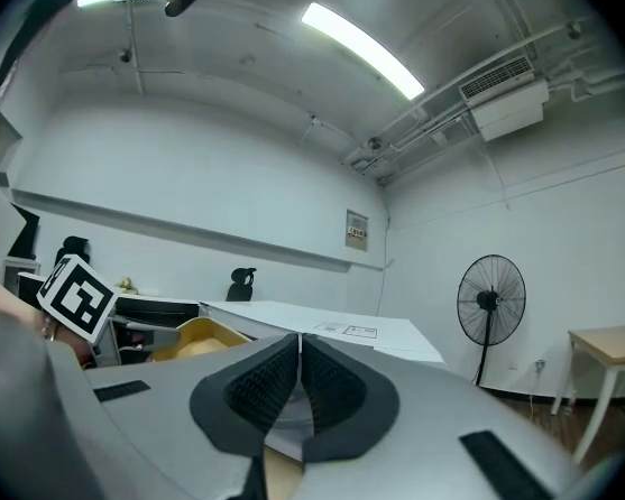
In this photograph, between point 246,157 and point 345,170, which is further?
point 345,170

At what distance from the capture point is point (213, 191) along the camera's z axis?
1.50 metres

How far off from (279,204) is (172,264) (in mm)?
1299

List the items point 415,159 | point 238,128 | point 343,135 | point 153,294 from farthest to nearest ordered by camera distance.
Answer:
point 415,159 → point 343,135 → point 238,128 → point 153,294

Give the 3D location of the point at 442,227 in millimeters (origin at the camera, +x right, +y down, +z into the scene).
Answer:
(1764, -302, 1971)

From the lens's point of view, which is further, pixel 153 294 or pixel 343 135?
pixel 343 135

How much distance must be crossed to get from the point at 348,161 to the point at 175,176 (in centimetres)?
239.0

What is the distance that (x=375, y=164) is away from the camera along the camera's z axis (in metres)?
2.46

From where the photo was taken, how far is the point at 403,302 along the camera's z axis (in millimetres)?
2252

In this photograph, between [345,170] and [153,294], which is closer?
[153,294]

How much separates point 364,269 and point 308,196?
4.401ft

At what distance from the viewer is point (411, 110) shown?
1403 millimetres

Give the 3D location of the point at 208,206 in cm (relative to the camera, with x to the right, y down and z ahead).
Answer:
(-103.0, -42.8, 146.5)

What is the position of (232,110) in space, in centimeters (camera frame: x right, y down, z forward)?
(-100.1, -180.0, 164.5)

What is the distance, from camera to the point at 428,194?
2.20m

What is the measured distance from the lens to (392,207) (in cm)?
275.7

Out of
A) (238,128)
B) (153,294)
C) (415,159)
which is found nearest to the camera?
(153,294)

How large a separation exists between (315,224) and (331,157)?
1170mm

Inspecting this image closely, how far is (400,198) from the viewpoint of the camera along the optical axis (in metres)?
2.64

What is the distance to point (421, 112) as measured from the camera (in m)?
1.53

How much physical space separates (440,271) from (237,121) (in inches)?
127.12

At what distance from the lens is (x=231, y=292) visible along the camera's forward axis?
1.51 m

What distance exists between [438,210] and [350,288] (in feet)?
5.49
